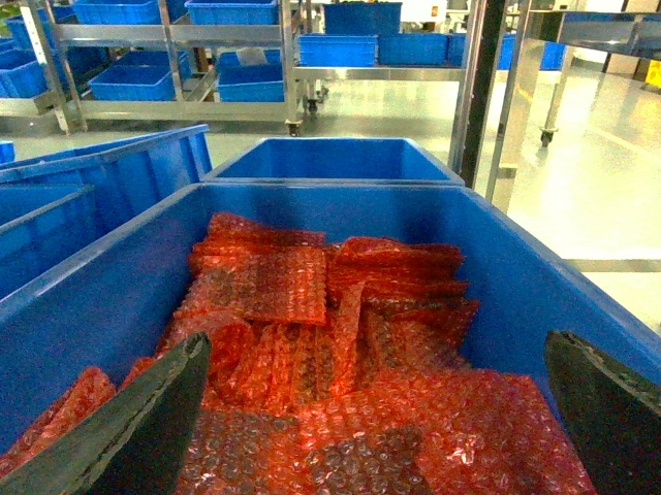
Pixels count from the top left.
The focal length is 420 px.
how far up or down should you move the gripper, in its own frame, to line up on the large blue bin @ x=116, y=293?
down by 117 mm
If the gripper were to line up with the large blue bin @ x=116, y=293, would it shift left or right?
left
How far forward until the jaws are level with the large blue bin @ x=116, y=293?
183 mm
